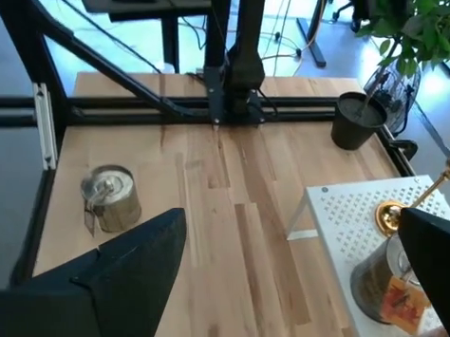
Operator: How long do you think the squat silver cylinder is in inches? A rough figure will do. Reply in plain English.
Robot: That's around 4 inches.
